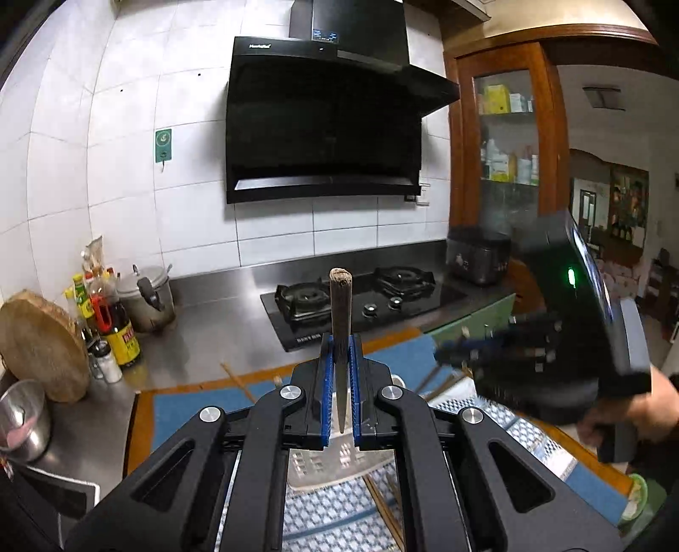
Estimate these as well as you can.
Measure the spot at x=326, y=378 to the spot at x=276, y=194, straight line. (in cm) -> approx 96.1 centimeters
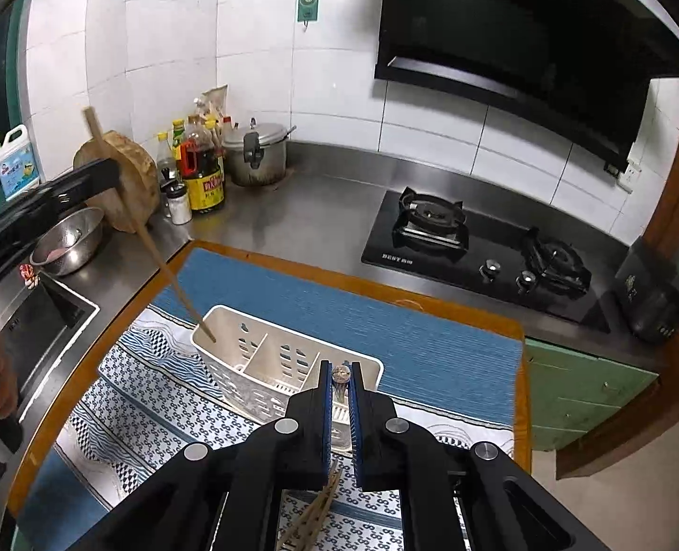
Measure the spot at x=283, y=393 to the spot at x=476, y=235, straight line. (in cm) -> approx 76.5 centimeters
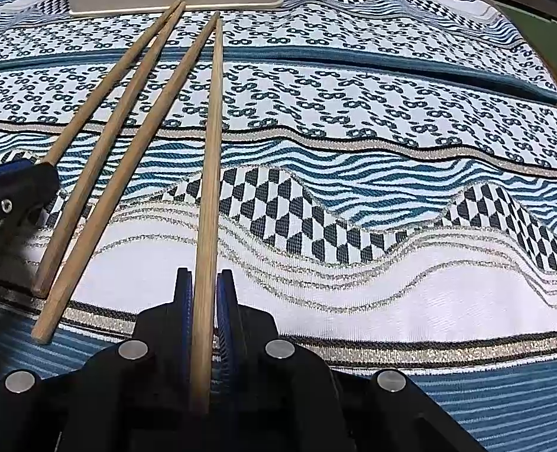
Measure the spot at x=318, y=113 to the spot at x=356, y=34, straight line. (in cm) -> approx 9.2 centimeters
